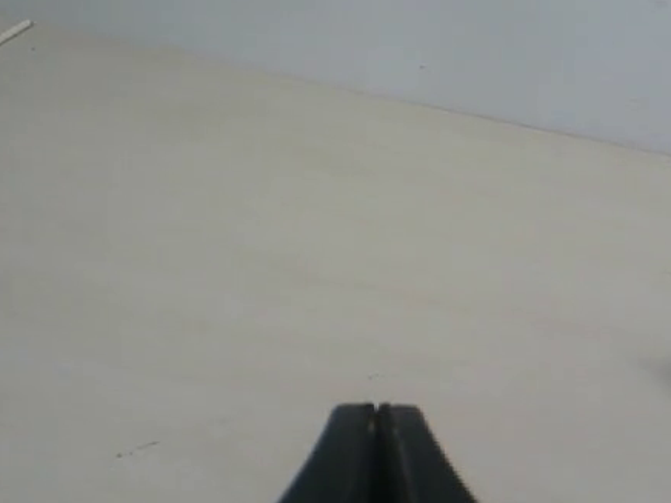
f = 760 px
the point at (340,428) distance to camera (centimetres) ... 10.5
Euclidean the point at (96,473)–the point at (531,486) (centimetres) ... 18.5
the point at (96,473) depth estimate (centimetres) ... 31.2
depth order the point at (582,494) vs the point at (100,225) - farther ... point at (100,225)
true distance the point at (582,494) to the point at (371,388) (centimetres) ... 10.8
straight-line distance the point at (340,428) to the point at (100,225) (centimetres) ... 37.4
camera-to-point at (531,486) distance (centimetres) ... 33.3
